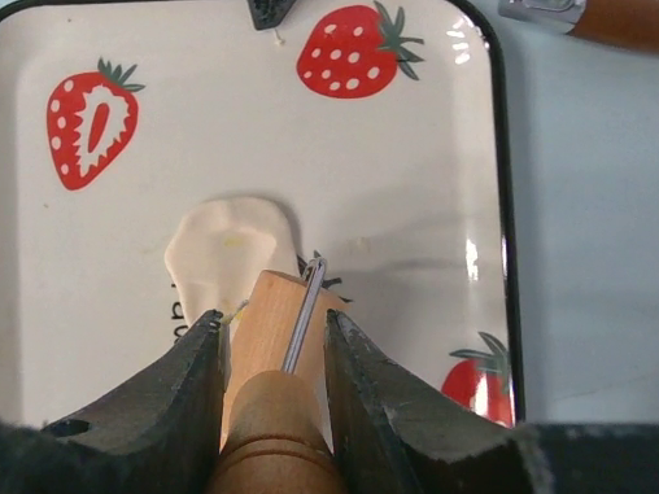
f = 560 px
How much distance lies between the surface at [487, 331] and the surface at [468, 164], point to point? 0.084 meters
Find the distance between the surface at [14, 249] and the surface at [302, 105]. 0.162 meters
how far away is the surface at [55, 217] from the camera in this shot 0.269 meters
what depth is the surface at [302, 105] at 0.286 meters
How much distance separates the camera from the surface at [487, 331]? 0.284 meters
